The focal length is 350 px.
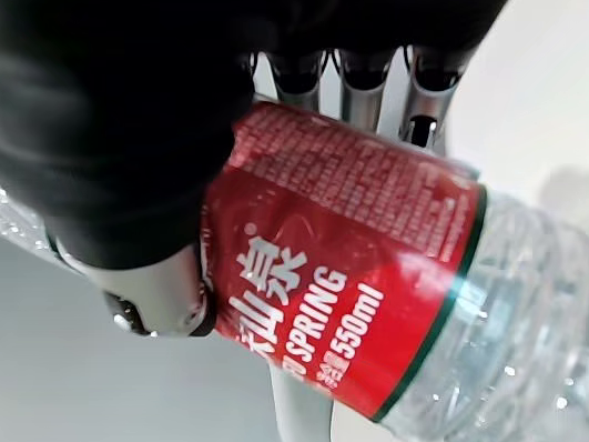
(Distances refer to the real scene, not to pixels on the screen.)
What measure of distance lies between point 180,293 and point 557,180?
0.293m

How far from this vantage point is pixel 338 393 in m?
0.091

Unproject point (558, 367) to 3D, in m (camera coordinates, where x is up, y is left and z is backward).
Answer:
(-0.033, -0.059, -0.078)

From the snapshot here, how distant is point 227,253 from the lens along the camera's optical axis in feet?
0.271

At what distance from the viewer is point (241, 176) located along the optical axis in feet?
0.270

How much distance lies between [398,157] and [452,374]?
5.4cm

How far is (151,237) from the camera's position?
0.218ft

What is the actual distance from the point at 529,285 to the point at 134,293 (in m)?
0.086

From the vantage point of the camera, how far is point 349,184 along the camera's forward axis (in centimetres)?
8.4

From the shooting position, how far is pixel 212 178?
0.218 ft

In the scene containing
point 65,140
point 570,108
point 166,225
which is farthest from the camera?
point 570,108

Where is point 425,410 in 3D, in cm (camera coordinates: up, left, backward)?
(-4.5, -3.1, -8.3)

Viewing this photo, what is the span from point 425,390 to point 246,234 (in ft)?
0.181

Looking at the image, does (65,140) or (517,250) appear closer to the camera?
(65,140)

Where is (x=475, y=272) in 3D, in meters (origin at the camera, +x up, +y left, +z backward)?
(-0.011, -0.039, -0.075)

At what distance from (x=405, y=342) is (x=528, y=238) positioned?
34 mm

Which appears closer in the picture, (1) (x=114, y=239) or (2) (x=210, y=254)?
(1) (x=114, y=239)

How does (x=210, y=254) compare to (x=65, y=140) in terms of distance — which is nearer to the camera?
(x=65, y=140)

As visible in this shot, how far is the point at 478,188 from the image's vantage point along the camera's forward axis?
0.088 m

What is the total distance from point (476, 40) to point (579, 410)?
3.32 inches

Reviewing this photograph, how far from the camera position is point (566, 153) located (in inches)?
10.49

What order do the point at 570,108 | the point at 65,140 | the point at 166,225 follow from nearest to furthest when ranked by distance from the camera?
the point at 65,140 → the point at 166,225 → the point at 570,108

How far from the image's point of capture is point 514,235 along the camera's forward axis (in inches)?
2.99
